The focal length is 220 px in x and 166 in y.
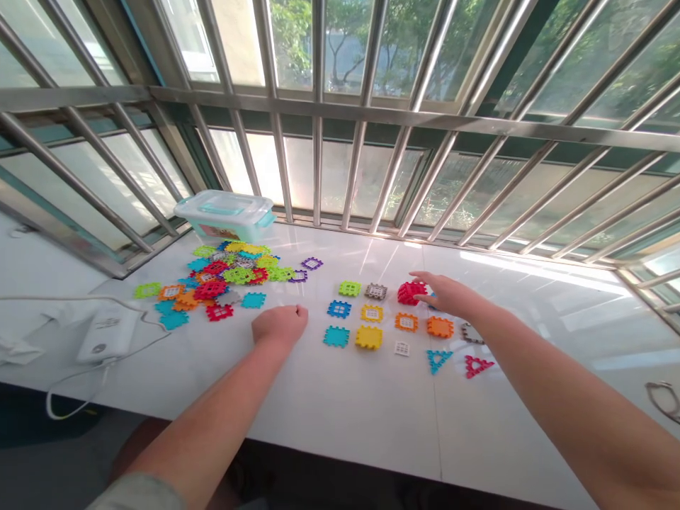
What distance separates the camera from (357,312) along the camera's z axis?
1.712 ft

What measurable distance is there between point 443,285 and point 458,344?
0.195 meters

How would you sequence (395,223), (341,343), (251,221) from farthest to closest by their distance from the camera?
(395,223) → (251,221) → (341,343)

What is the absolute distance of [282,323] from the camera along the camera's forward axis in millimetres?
440

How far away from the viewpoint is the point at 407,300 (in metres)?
0.546

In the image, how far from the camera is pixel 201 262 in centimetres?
60.1

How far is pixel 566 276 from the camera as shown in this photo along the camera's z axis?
0.744 metres

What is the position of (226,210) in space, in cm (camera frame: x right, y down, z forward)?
(-32.5, -16.6, 62.7)

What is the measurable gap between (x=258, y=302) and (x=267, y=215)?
335 millimetres

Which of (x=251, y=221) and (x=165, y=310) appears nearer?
(x=165, y=310)

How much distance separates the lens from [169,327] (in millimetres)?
463

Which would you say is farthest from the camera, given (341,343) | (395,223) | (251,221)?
(395,223)

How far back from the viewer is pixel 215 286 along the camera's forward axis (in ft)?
1.736

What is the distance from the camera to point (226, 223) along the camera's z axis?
63.5 cm

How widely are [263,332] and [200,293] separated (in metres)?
0.215

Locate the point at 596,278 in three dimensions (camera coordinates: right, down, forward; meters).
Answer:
(0.837, 0.101, 0.720)

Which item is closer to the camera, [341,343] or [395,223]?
[341,343]

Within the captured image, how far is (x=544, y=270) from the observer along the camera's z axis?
0.756 metres

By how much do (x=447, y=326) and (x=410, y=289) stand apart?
0.131 m

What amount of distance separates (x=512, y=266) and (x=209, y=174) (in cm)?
112.4

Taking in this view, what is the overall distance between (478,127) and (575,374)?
0.560 m

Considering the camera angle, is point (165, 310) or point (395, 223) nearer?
point (165, 310)

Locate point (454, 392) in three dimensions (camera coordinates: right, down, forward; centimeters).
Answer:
(21.7, 34.3, 40.8)
